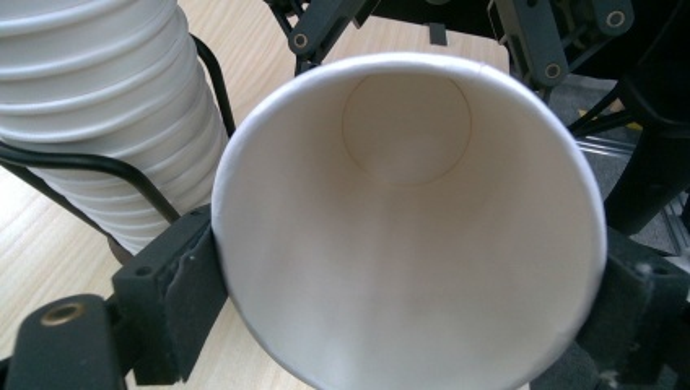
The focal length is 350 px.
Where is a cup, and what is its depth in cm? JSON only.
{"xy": [407, 226], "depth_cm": 13.3}
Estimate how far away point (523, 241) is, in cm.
8.9
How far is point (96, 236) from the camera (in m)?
0.252
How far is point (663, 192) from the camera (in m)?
0.401
